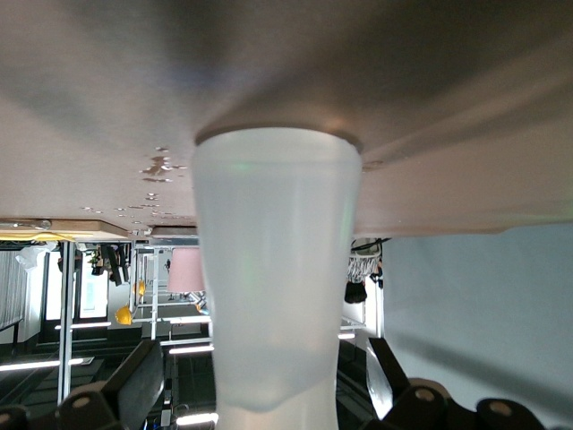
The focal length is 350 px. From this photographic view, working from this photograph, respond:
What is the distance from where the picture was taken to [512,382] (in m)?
1.384

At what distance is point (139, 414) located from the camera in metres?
0.125

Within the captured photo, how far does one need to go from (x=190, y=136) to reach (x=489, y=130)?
10.9 centimetres

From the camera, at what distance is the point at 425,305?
1871 millimetres

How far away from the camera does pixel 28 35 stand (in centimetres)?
6.7

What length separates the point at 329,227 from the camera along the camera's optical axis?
12.9cm

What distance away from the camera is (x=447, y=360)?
1.720 metres

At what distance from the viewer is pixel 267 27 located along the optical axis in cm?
6.6

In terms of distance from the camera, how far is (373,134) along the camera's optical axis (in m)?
0.128

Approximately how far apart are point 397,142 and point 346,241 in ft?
0.146

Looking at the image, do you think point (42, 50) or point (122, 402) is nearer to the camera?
point (42, 50)

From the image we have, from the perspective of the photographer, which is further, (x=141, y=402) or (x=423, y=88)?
(x=141, y=402)

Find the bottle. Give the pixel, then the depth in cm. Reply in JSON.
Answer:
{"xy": [273, 270], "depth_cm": 12.4}

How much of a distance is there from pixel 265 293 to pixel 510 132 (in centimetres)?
10.7

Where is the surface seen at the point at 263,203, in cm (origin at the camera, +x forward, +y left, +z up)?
(12.4, 0.9, 0.4)

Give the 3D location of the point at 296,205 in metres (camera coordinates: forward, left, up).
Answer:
(0.124, -0.003, 0.004)

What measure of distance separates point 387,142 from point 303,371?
0.093 m

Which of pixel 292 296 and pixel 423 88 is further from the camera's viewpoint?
pixel 292 296
